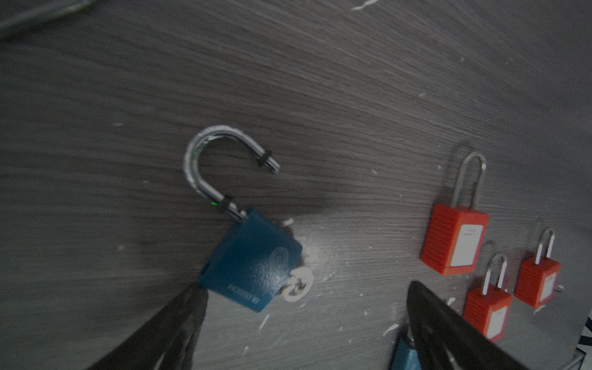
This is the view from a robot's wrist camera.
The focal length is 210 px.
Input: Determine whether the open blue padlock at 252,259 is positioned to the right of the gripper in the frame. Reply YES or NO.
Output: NO
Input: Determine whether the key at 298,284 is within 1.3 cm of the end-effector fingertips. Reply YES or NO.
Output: NO
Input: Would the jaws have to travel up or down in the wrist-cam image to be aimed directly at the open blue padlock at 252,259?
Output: up
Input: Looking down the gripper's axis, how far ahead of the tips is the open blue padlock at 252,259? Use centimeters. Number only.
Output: 0.6
